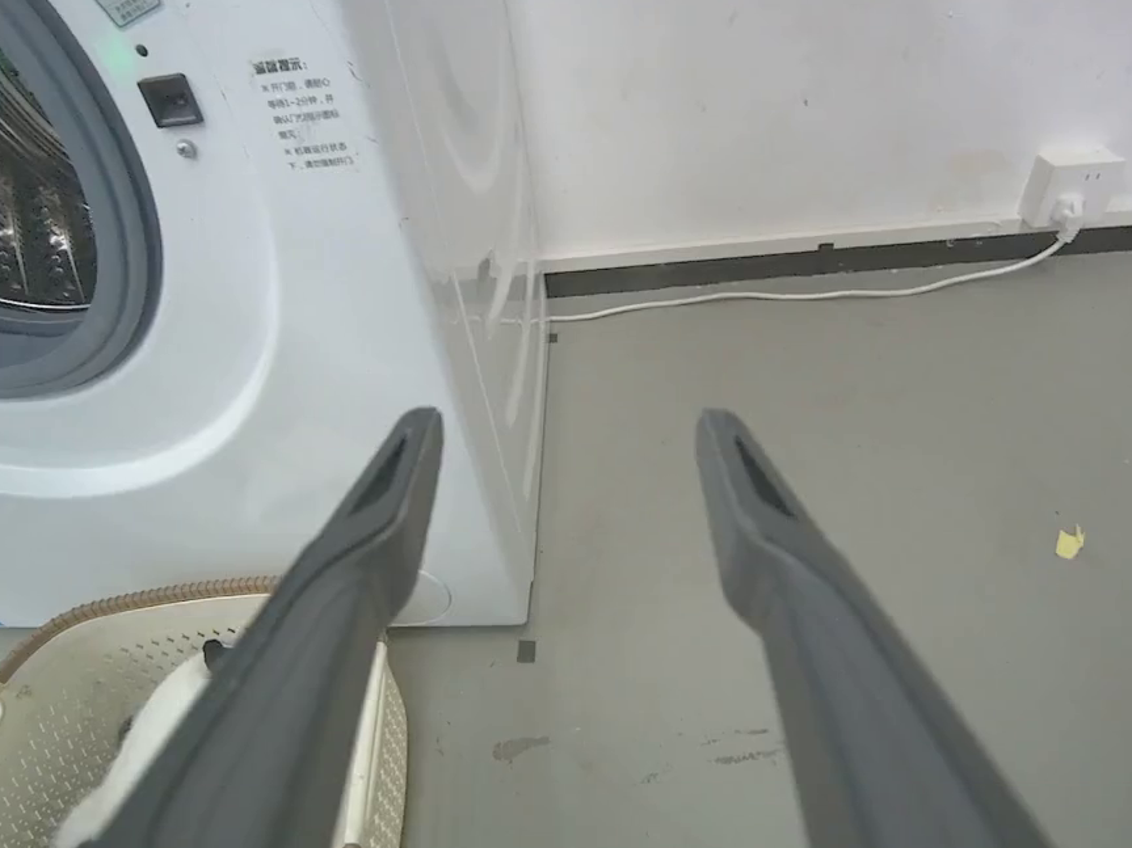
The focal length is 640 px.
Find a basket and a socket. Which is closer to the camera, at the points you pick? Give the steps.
Basket: pixel (79, 675), depth ≈ 49.2 cm
Socket: pixel (1082, 171), depth ≈ 77.4 cm
Comparison: 49.2 < 77.4
Answer: basket
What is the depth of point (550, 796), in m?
0.483
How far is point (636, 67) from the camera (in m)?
0.746
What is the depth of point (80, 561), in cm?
52.1
